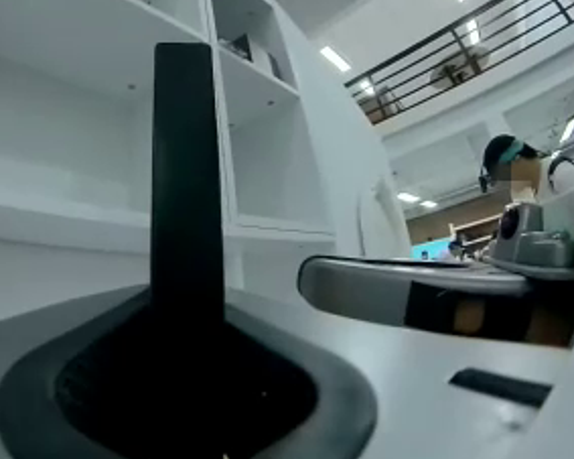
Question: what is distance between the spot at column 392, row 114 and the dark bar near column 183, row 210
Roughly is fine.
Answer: 4733 millimeters

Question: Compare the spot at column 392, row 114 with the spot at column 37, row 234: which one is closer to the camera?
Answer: The spot at column 37, row 234

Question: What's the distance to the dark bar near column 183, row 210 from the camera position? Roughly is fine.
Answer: 76 millimeters

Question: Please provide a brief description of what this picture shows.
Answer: The picture shows a dark upright bar rising in front of white shelving in a bright indoor space, with a person wearing headgear at the right and a railed upper level above.

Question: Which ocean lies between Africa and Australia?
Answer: The Indian Ocean

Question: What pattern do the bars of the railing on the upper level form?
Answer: Parallel lines crossed by posts

